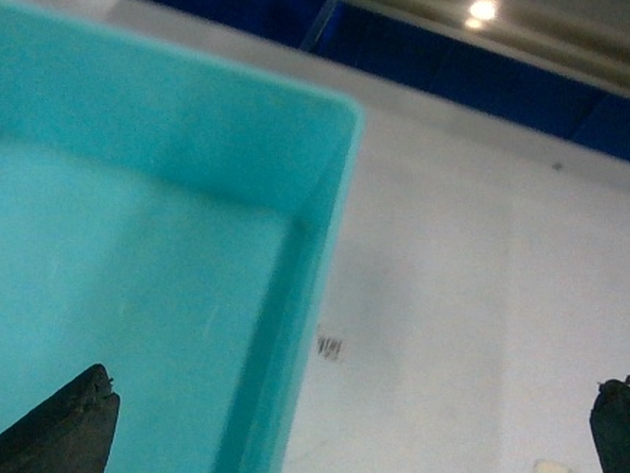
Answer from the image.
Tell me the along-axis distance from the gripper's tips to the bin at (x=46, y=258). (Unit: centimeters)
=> 20.6 cm.
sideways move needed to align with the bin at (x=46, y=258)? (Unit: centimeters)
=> Left by 15.8 cm.
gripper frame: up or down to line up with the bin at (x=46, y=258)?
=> Down.
